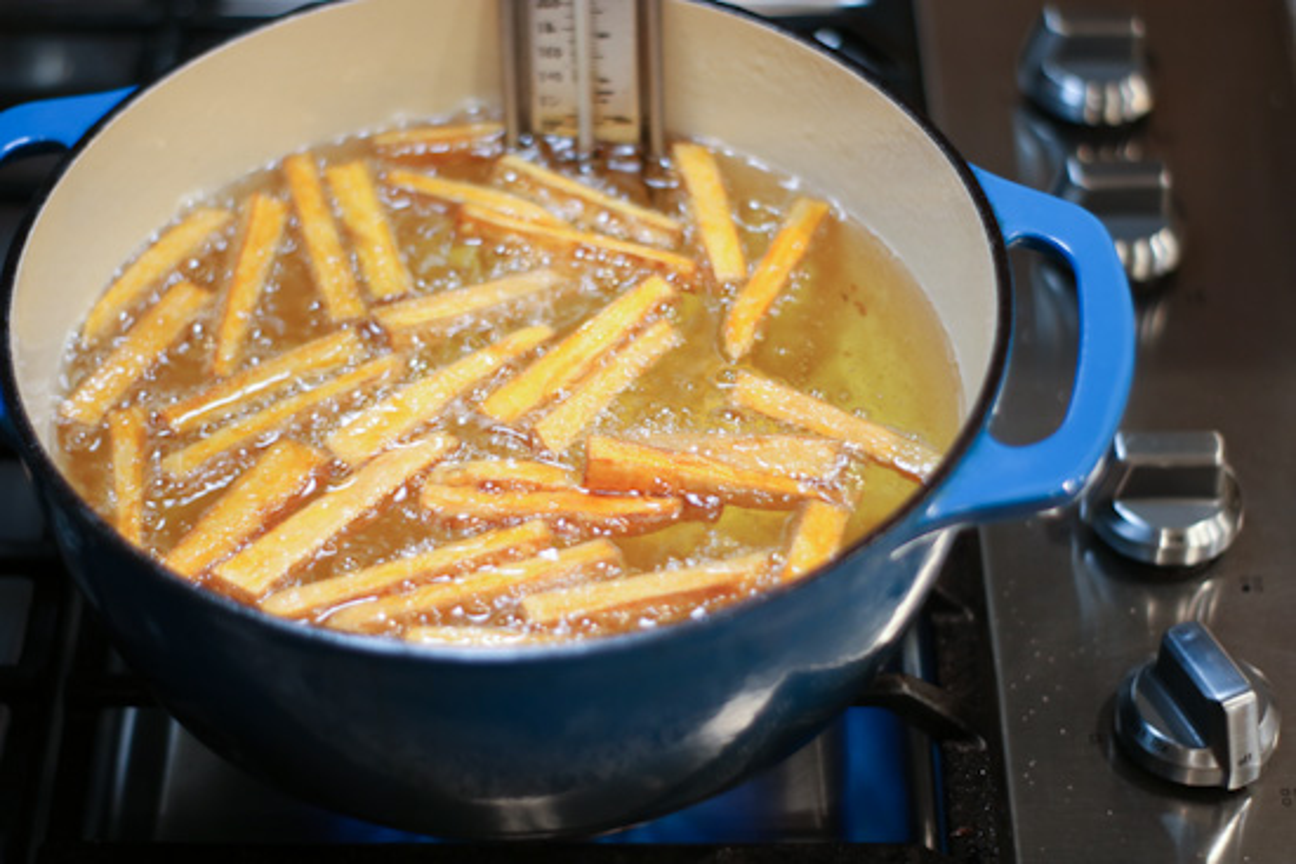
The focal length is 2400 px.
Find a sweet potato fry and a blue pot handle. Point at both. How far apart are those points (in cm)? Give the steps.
Sweet potato fry: pixel (484, 587), depth ≈ 63.2 cm
Blue pot handle: pixel (1094, 373), depth ≈ 62.4 cm
Offset across the image ≈ 16.9 cm
Depth offset = 63.2 - 62.4 = 0.8 cm
Total distance = √(offset across the image² + depth offset²) = √(16.9² + 0.8²) = 16.9 cm
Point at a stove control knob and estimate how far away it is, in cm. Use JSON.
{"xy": [1198, 714], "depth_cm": 66.8}
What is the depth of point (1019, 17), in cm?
89.4
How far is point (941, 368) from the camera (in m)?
0.707
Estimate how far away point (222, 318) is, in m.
0.715
